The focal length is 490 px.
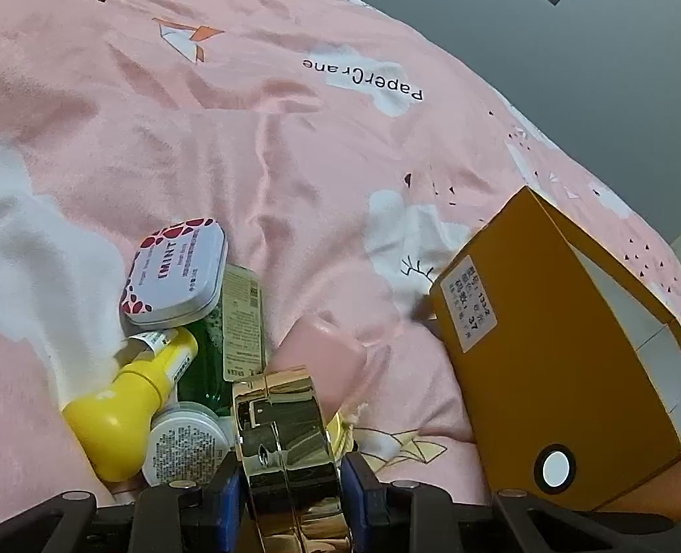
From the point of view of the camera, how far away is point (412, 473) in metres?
0.254

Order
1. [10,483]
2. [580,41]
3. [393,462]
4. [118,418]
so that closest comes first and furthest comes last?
[10,483] < [118,418] < [393,462] < [580,41]

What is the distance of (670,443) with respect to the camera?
0.586ft

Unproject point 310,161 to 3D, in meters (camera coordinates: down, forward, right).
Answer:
(-0.091, 0.378, -0.022)

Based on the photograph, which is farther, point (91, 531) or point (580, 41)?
point (580, 41)

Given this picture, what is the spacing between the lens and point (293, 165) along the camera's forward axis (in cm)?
36.6

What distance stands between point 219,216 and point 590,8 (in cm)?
227.4

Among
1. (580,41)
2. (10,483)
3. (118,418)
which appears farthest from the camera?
(580,41)

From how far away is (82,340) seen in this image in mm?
190

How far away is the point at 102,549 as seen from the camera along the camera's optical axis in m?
0.078

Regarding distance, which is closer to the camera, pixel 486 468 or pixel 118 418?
pixel 118 418

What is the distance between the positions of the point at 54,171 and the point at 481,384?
0.276 metres

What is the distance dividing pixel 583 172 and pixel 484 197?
87.8 cm

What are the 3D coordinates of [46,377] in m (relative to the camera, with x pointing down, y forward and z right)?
(0.035, 0.156, -0.109)

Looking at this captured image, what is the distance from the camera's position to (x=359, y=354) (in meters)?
0.246

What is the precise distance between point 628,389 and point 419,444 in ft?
0.410

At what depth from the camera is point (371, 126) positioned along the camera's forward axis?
58.9cm

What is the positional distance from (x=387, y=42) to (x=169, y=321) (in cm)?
64.9

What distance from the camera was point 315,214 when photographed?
0.340 m

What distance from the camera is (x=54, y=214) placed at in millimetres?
196

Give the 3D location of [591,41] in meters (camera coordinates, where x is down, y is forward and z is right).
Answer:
(-1.127, 1.874, 1.168)

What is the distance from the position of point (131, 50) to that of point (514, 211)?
0.993 ft

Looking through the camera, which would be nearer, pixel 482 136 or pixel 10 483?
pixel 10 483
